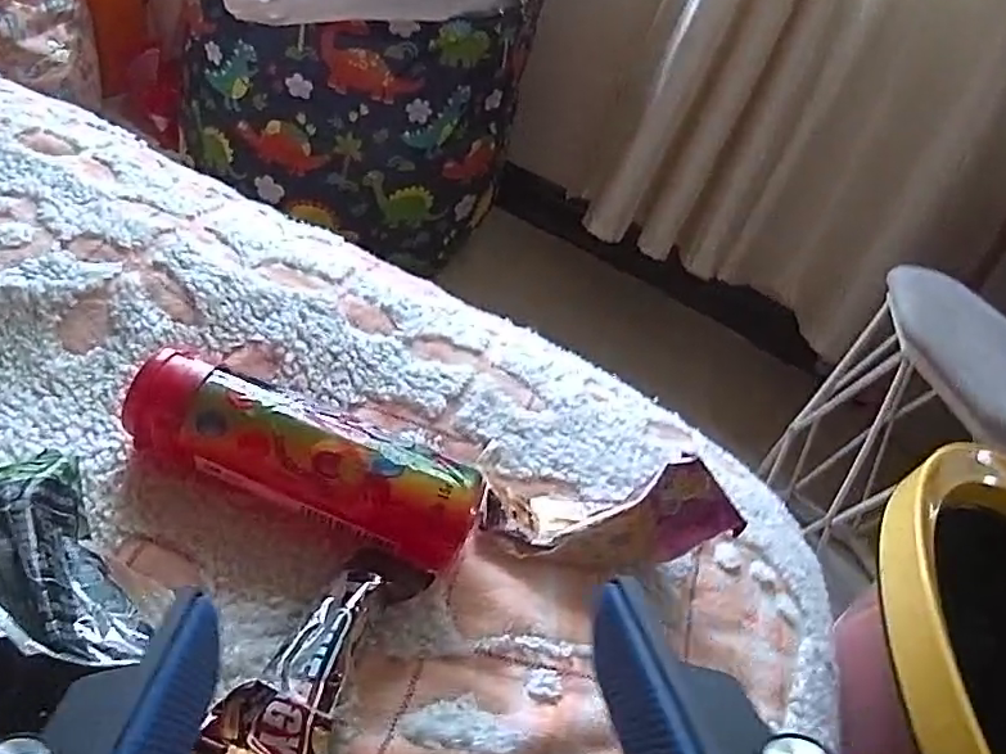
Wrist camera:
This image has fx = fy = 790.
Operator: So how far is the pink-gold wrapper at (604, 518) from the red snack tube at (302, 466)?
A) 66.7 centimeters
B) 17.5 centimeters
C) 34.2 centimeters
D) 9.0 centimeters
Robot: D
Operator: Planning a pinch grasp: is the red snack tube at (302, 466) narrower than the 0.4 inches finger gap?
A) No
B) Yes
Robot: A
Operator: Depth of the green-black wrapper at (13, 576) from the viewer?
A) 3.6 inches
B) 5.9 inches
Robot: B
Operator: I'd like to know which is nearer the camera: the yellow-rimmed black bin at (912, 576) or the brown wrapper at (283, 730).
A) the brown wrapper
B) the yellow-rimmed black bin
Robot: A
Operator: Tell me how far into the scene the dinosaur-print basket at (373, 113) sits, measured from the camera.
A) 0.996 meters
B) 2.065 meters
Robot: A
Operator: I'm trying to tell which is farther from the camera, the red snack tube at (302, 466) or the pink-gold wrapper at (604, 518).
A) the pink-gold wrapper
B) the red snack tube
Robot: A
